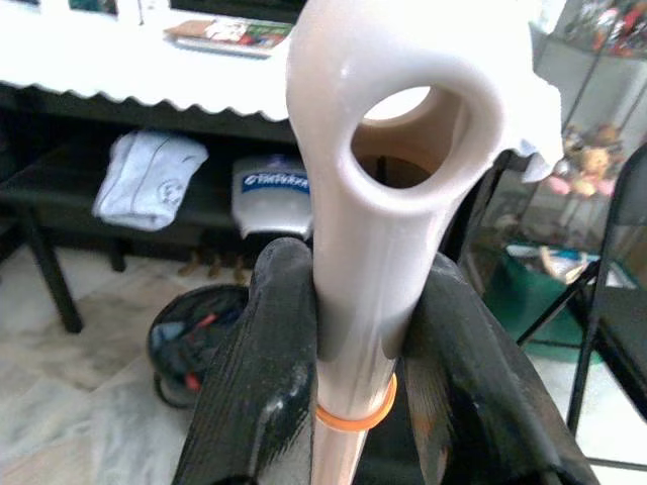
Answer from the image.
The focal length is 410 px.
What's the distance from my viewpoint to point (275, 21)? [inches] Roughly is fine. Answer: 34
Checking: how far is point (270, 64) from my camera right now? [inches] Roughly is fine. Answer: 26
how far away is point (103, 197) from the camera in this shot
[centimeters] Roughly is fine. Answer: 72
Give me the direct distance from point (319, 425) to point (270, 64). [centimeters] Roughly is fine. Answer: 66
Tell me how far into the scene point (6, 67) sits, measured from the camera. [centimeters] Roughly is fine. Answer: 68
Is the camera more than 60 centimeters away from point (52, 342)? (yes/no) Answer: Yes.
